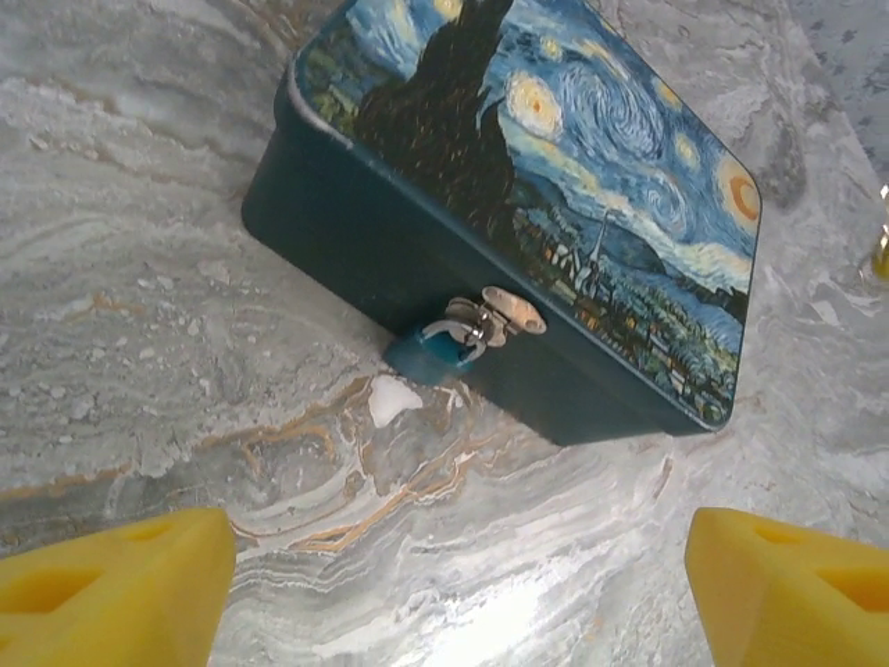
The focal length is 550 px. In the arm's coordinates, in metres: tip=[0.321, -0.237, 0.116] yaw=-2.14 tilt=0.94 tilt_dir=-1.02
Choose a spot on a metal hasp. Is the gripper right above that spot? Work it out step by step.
Metal hasp: at (509, 314)
Where the gripper would land: (300, 539)
Error right in the picture ≈ 0.038 m
Error up in the picture ≈ 0.063 m
Picture right, in the arm's axes = (cos(yaw), sin(yaw)) = (cos(-2.14), sin(-2.14)) = (-0.539, -0.842)
Picture up, in the arm's axes = (-sin(yaw), cos(yaw)) = (0.842, -0.539)
Move = error right * picture right + error up * picture up = 0.038 * (-0.539, -0.842) + 0.063 * (0.842, -0.539) = (0.033, -0.066) m
Goal = tip + move = (0.321, -0.237) + (0.033, -0.066) = (0.354, -0.303) m
Length of the move = sqrt(0.033^2 + (-0.066)^2) = 0.074 m
Lined up (within 0.02 m)? 0.074 >= 0.02, so no
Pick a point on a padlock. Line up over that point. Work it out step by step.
Padlock: at (434, 350)
Where the gripper would land: (300, 539)
Error right in the picture ≈ 0.034 m
Error up in the picture ≈ 0.062 m
Picture right, in the arm's axes = (cos(yaw), sin(yaw)) = (cos(-2.14), sin(-2.14)) = (-0.539, -0.842)
Picture up, in the arm's axes = (-sin(yaw), cos(yaw)) = (0.842, -0.539)
Move = error right * picture right + error up * picture up = 0.034 * (-0.539, -0.842) + 0.062 * (0.842, -0.539) = (0.034, -0.062) m
Goal = tip + move = (0.321, -0.237) + (0.034, -0.062) = (0.355, -0.299) m
Length of the move = sqrt(0.034^2 + (-0.062)^2) = 0.071 m
Lined up already (within 0.02 m)? 0.071 >= 0.02, so no
